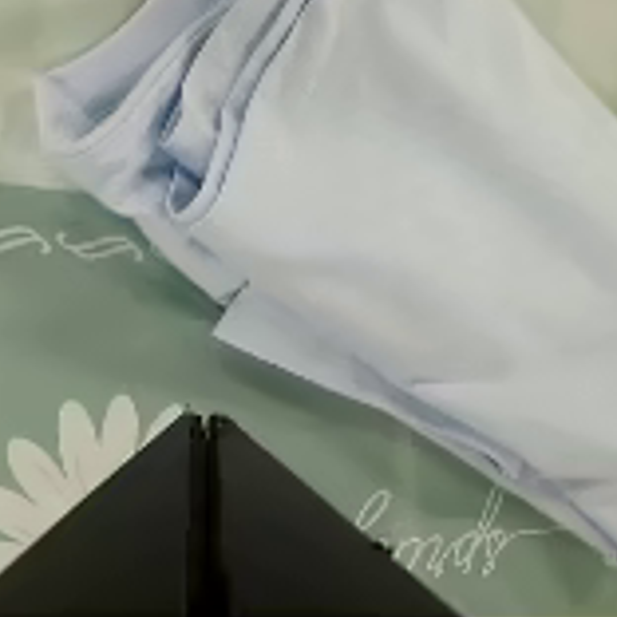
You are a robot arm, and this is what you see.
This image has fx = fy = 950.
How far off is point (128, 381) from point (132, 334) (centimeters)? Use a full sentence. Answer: In the real scene, point (132, 334) and point (128, 381) are separated by 1.7 centimeters, point to point.
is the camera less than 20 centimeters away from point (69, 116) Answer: no
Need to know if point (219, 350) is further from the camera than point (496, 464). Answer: no
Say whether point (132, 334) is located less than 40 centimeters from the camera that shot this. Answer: yes
